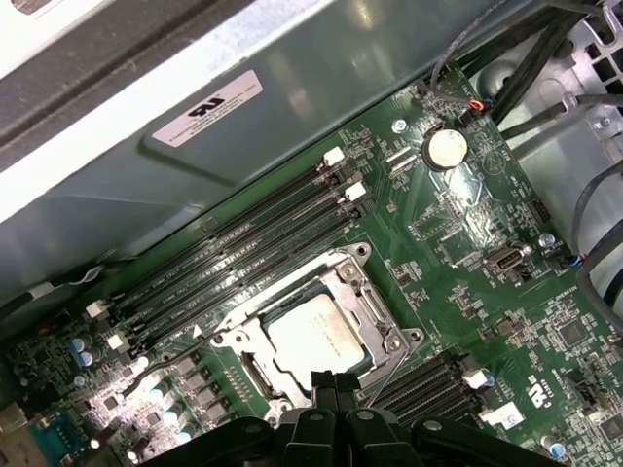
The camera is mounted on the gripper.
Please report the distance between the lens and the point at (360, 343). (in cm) 20.7 centimeters
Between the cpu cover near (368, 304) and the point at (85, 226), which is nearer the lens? The point at (85, 226)
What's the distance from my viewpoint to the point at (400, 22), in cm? 12.3 centimeters
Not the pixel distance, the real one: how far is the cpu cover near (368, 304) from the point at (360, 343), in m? 0.022 meters
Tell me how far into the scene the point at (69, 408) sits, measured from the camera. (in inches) 8.7 inches
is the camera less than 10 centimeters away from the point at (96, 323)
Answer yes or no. No
